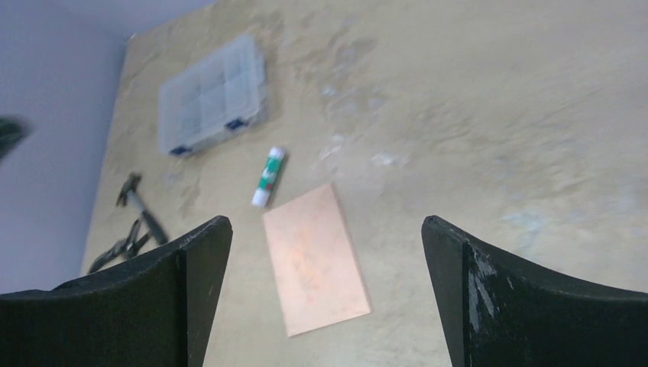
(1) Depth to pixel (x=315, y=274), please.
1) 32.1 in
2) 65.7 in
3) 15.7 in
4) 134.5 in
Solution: 3) 15.7 in
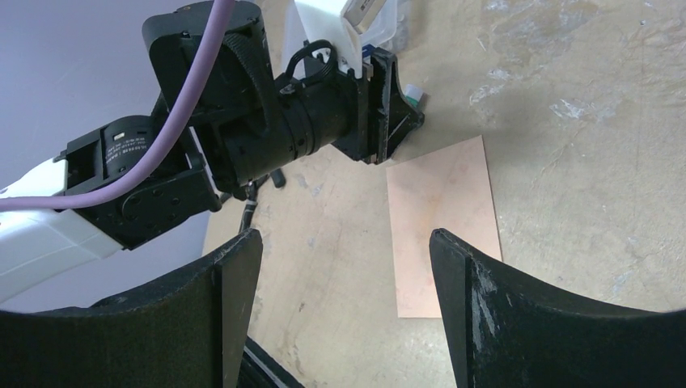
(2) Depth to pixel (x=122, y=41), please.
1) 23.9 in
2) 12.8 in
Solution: 1) 23.9 in
